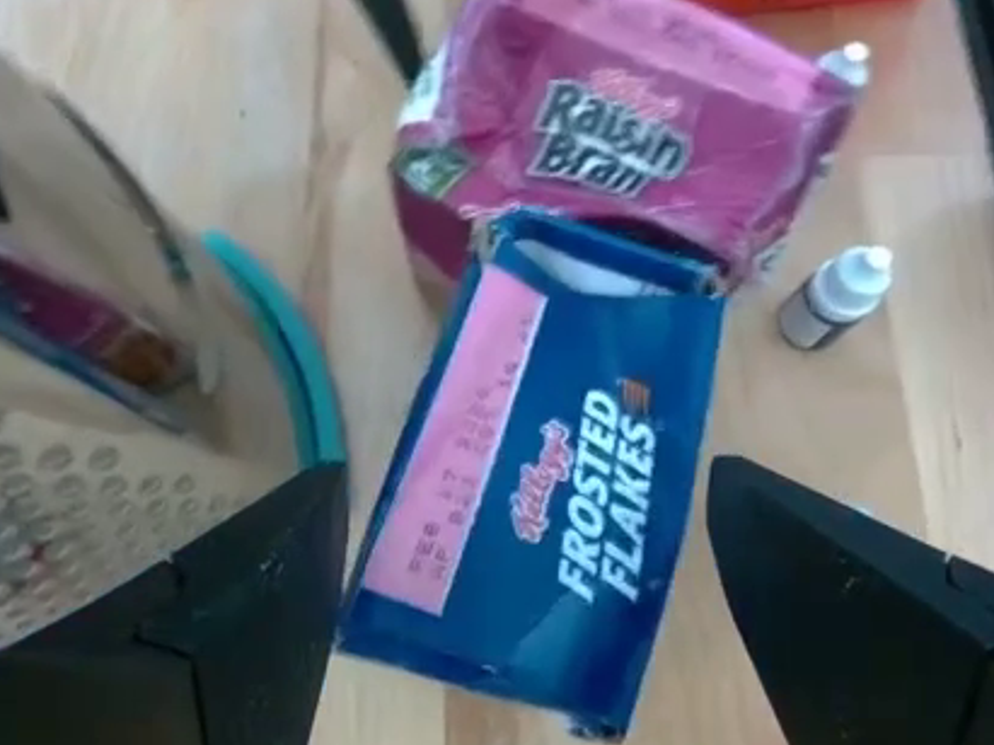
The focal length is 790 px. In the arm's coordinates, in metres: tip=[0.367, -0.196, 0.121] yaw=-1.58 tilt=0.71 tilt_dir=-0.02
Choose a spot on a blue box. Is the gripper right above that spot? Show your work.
Blue box: pixel (545, 499)
Where the gripper would land: (521, 485)
Offset right in the image ≈ 0.004 m
Offset up in the image ≈ -0.002 m
Image right, in the arm's axes = (cos(yaw), sin(yaw)) = (cos(-1.58), sin(-1.58)) = (-0.009, -1.000)
Image up, in the arm's axes = (-sin(yaw), cos(yaw)) = (1.000, -0.009)
Move = offset right × image right + offset up × image up = 0.004 × (-0.009, -1.000) + (-0.002) × (1.000, -0.009) = (-0.002, -0.004) m
Target = tip + move = (0.367, -0.196) + (-0.002, -0.004) = (0.365, -0.200) m
Distance to move = √((-0.002)² + (-0.004)²) = 0.004 m
Lined up (within 0.02 m)? 0.004 < 0.02, so yes
